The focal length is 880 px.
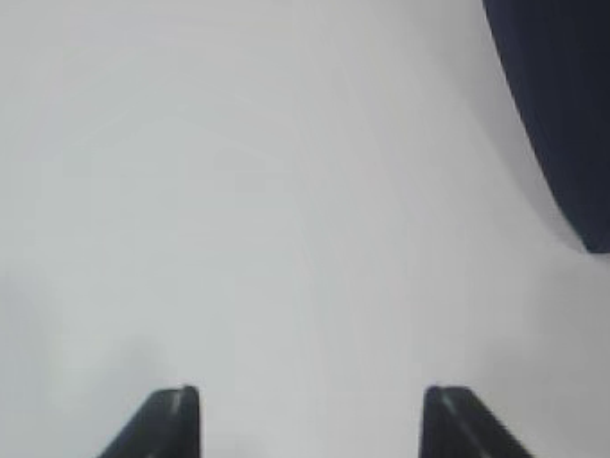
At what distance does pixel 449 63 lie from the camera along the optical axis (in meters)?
0.429

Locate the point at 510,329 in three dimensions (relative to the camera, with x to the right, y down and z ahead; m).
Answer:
(0.077, 0.037, 0.332)

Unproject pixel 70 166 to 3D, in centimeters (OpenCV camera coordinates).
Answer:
(-10.4, -2.8, 39.2)

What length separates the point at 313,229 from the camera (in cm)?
36.6

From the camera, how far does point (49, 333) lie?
0.337 meters

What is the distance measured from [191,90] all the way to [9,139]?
0.283 ft

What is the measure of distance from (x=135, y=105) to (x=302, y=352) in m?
0.158

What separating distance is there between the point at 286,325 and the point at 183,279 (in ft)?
0.154

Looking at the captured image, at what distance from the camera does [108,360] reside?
32.8 cm

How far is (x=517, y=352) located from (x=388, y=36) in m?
0.187

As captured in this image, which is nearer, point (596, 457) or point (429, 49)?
point (596, 457)

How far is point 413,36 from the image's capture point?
442 millimetres

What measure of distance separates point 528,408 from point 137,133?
0.688 feet

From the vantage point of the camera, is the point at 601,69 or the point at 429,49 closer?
the point at 601,69

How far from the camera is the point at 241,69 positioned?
0.430m

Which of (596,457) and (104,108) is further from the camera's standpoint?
(104,108)

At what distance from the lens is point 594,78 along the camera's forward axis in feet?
1.047

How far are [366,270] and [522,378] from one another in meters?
0.073

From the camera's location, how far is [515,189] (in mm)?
377

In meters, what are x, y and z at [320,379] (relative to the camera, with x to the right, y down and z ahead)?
(0.005, 0.055, 0.320)

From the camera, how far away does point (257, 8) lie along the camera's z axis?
18.11 inches
